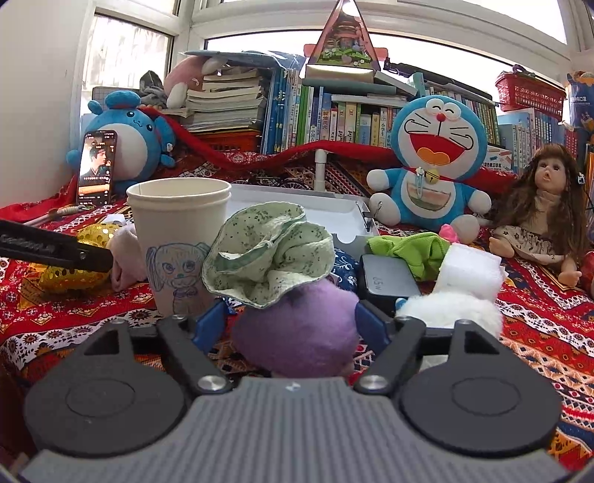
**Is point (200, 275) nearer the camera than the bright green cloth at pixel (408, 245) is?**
yes

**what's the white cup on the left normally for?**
It's normally used for holding drinks.

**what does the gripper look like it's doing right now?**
It seems to be gripping or about to grip the purple plush item between its blue-tipped fingers, though a still can't confirm which.

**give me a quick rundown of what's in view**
A cluttered surface by a window is covered with a red patterned cloth, with plush toys, a long-haired doll and rows of books toward the back. Nearer the camera are a white cup with a blue cartoon drawing, a purple plush item and a few cloths. The dark gripper sits along the bottom of the frame.

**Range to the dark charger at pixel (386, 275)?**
approx. 20.3 centimeters

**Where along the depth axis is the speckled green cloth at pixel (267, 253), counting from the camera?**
approx. 14.8 centimeters

